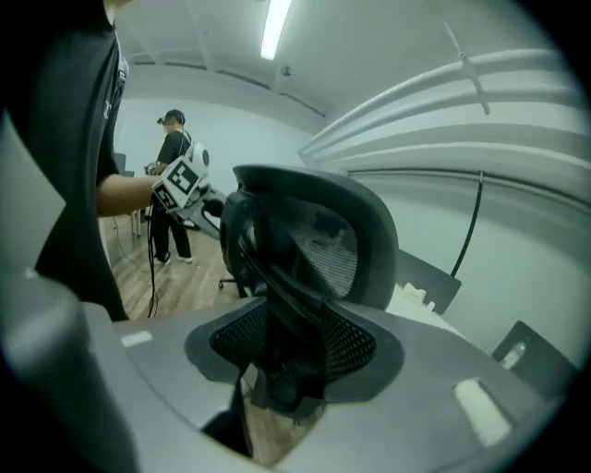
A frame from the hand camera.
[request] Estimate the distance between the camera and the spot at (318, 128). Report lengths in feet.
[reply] 7.9
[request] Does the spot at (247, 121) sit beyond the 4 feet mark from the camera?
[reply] yes
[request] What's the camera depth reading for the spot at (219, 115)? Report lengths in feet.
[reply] 6.0
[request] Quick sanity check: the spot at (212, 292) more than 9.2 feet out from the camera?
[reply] no
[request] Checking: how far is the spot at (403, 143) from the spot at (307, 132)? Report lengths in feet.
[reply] 6.3
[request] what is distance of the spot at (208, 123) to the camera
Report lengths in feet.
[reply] 6.0
